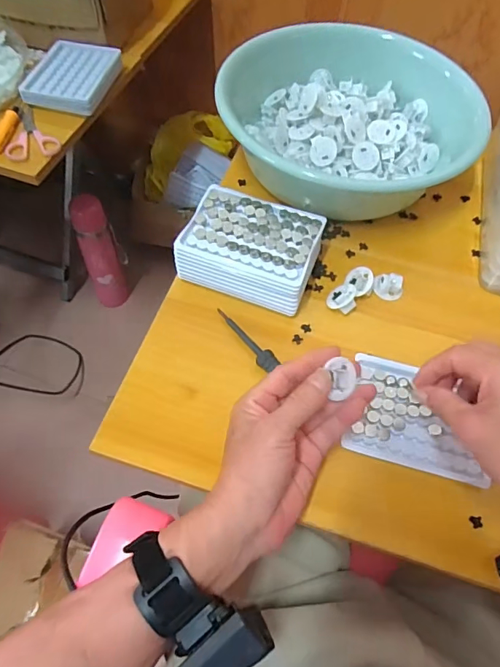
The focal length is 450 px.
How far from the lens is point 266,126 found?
0.55m

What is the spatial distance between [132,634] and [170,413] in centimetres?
17.2

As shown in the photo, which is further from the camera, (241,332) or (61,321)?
(61,321)

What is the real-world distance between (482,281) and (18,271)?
88.1cm

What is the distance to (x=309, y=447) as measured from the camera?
34.8 cm

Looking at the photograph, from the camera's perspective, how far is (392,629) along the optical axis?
0.35 meters

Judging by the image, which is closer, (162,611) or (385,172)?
(162,611)

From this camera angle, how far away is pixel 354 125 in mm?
520

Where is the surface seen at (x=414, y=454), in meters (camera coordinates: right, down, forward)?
(0.143, 0.105, 0.395)

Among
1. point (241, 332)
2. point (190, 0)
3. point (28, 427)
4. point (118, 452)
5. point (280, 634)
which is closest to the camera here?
point (280, 634)

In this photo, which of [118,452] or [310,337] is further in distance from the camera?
[310,337]

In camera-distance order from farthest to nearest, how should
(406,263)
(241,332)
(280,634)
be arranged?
(406,263) → (241,332) → (280,634)

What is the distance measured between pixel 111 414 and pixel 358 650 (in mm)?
266

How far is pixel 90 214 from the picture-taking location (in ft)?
2.55

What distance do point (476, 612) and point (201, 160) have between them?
0.85 m

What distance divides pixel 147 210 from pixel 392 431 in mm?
762

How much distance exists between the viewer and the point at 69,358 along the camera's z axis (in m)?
0.90

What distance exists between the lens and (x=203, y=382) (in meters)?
0.42

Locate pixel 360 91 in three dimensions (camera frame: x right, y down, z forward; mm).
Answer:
(136, -298, 560)

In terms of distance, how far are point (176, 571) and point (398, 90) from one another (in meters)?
0.58

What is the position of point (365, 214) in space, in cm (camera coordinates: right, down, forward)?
(14.1, -14.5, 55.3)

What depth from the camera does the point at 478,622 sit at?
0.40 metres

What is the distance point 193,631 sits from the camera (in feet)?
0.94
